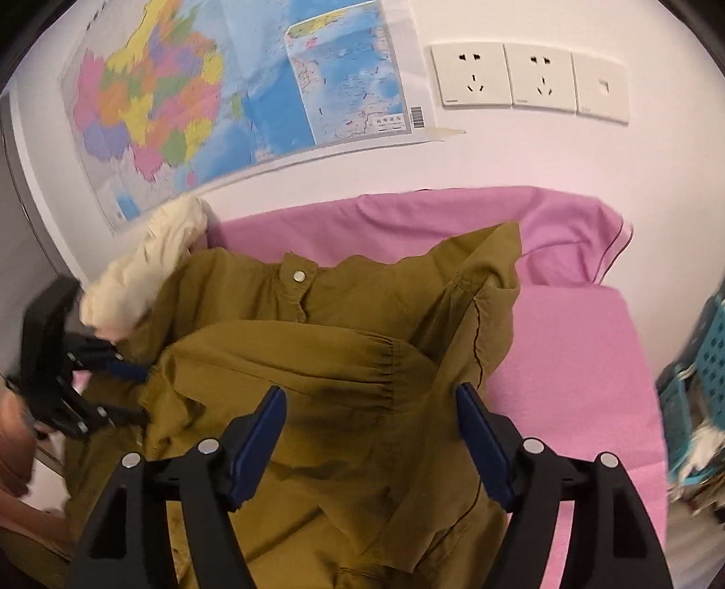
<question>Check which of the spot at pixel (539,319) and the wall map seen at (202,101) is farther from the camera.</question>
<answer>The wall map seen at (202,101)</answer>
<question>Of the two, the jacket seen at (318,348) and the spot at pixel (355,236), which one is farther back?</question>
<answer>The spot at pixel (355,236)</answer>
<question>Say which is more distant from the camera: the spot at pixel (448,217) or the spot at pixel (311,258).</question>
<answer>The spot at pixel (311,258)</answer>
